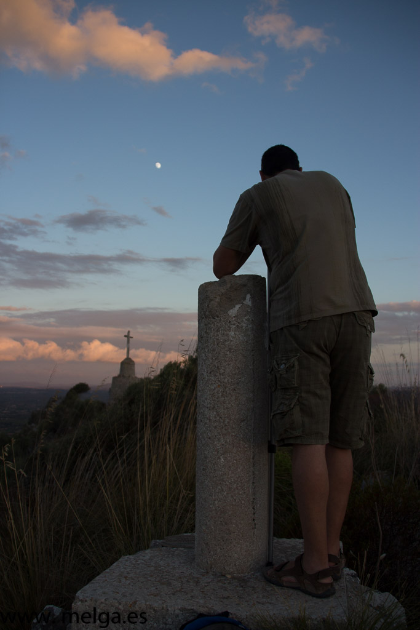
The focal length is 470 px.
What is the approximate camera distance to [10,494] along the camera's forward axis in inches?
221

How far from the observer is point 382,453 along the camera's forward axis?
5453mm

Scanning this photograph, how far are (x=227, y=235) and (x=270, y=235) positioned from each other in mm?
249

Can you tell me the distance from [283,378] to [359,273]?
662 millimetres

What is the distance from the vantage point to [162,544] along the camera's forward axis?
3.06 meters

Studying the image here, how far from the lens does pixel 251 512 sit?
7.98ft

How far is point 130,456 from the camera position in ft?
17.7

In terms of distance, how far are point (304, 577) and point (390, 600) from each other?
0.46 m

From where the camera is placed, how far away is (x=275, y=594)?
7.26 feet

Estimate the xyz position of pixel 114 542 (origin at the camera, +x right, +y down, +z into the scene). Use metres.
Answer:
(-0.67, 1.61, 3.35)

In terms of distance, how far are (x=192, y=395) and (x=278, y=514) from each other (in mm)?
2156

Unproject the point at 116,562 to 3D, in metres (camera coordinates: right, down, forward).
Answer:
(-0.51, 1.34, 2.57)

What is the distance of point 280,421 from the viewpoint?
2186mm

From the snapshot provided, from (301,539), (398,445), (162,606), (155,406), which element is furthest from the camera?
(155,406)

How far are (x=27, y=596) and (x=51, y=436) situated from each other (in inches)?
378

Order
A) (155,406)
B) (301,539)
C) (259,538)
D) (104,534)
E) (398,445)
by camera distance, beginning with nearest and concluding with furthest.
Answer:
(259,538)
(301,539)
(104,534)
(398,445)
(155,406)

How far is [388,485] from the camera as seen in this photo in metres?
3.67

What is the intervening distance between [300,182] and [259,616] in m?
1.99

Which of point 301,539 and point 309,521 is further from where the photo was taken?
point 301,539

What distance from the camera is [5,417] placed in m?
5.84

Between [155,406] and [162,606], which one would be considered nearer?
[162,606]

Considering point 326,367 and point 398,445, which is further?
point 398,445

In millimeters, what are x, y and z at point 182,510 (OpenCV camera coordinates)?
(-211, 1526, 3703)
